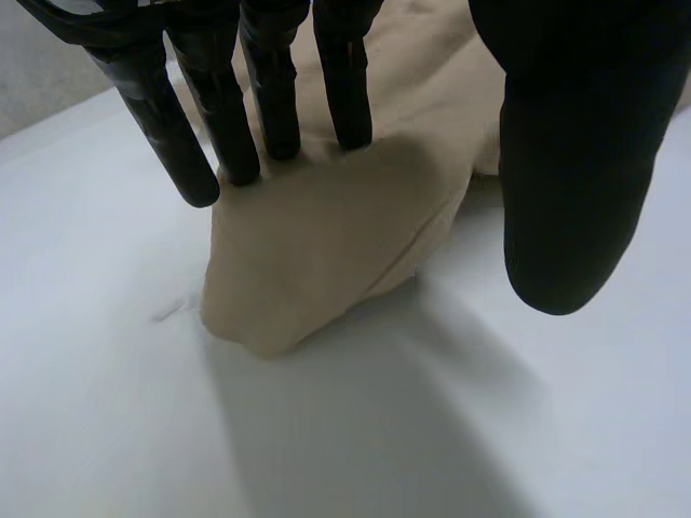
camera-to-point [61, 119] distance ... 59.6cm
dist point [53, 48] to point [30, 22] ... 3.4cm
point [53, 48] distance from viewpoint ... 58.3cm
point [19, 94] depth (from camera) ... 59.4cm
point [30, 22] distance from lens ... 56.0cm
